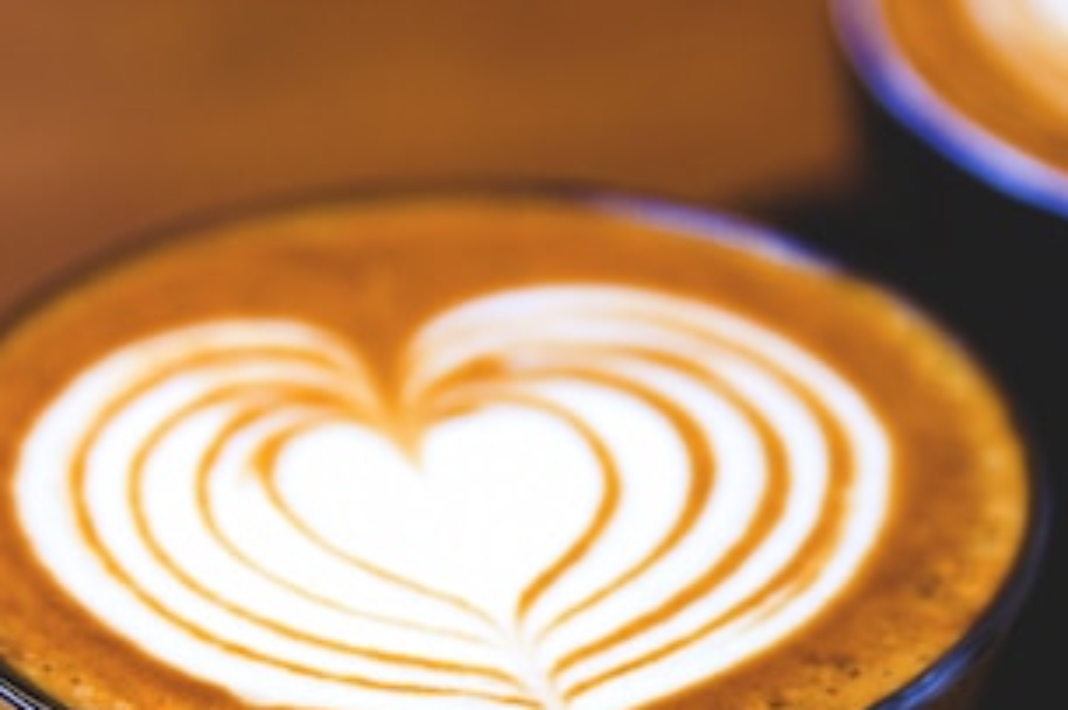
1. What's the camera depth reading for the coffee foam near (470, 501)? Answer in a sentence.
The estimated depth of the coffee foam near (470, 501) from the camera is 315 mm.
2. Range to the heart shaped latte art near (456, 508)? Answer in a sentence.
Seen from the camera, the heart shaped latte art near (456, 508) lies at a depth of 315 mm.
